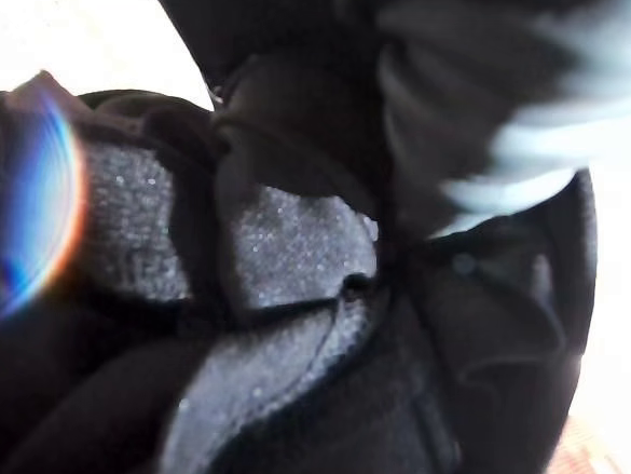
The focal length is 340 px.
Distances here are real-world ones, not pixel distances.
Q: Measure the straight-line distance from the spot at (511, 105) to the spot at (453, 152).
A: 0.5 in.
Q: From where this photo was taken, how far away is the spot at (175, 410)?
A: 2.2 in.
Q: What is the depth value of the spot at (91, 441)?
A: 2.3 in.
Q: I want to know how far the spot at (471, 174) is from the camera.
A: 2.7 in.
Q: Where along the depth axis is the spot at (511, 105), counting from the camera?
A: 2.2 in.
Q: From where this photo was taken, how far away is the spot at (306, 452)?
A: 2.4 in.
